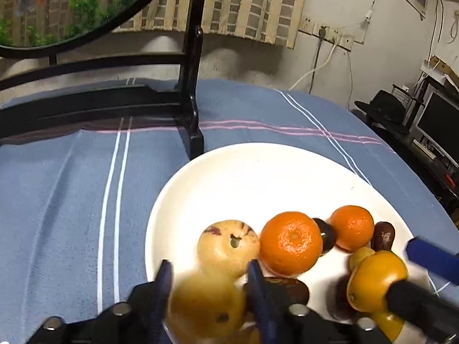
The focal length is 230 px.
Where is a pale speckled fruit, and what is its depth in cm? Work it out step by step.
Location: (228, 248)
Edges: (198, 239), (257, 254)
Size in pixels = sqrt((257 - 198)^2 + (254 - 239)^2) = 61 px
Real size ≈ 3.9 cm
Distance = focal length * real size / size in pixels = 230 * 3.9 / 61 = 14.7 cm
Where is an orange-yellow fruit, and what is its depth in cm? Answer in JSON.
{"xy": [376, 282], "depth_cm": 10.2}
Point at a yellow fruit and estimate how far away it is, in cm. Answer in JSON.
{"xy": [206, 307], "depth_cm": 11.0}
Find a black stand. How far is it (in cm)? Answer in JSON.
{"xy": [75, 113], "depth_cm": 24.5}
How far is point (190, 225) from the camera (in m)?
0.180
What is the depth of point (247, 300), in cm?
11.2
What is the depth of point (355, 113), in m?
1.060
